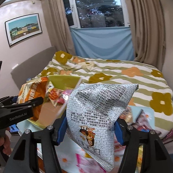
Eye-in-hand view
Between the spot at (56, 33) and the silver bag @ (97, 114), the one closer to the camera is the silver bag @ (97, 114).
Between the spot at (75, 41) and the spot at (24, 60), the one closer to the camera is the spot at (24, 60).
Between the spot at (100, 95) and the spot at (45, 119), the one closer to the camera is the spot at (100, 95).
Between the spot at (106, 152) and the spot at (63, 154), the one closer to the camera is the spot at (106, 152).
As the crow flies, the spot at (100, 95) to the silver bag @ (97, 114) is 2.1 centimetres.
